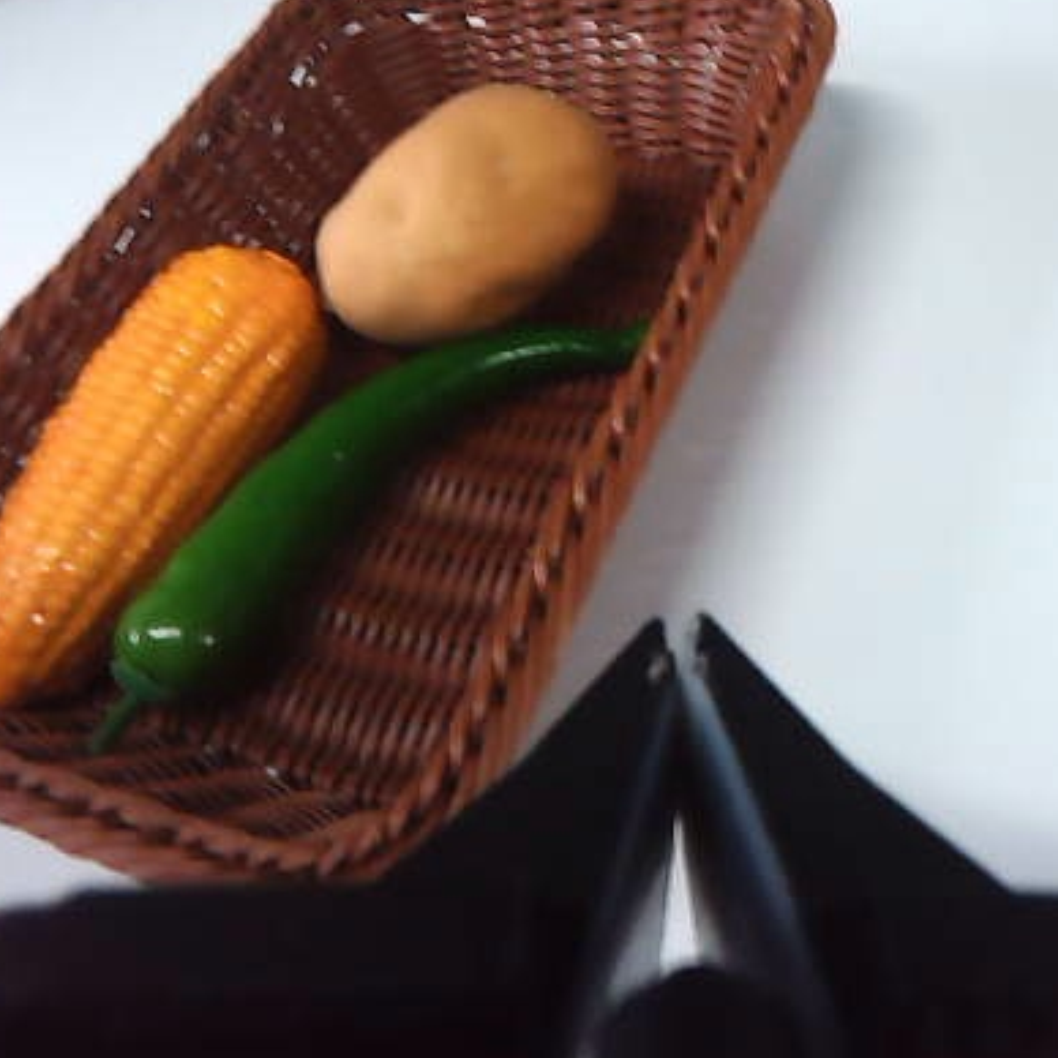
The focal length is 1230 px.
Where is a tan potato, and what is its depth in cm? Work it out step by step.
Position in the image: (464, 208)
Edge pixels: (356, 329), (578, 107)
Span in the image = sqrt((578 - 356)^2 + (329 - 107)^2) = 314 px
Actual span ≈ 8.8 cm
Depth = focal length * actual span / span in the image = 1230 * 8.8 / 314 = 34.5 cm
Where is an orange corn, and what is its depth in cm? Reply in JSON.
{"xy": [145, 459], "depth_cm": 31.4}
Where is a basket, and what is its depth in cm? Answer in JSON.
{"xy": [688, 254], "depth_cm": 31.0}
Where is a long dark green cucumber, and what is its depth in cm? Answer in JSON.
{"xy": [320, 494], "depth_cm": 31.6}
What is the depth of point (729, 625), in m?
0.321
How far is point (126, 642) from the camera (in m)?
0.291
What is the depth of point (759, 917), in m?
0.085
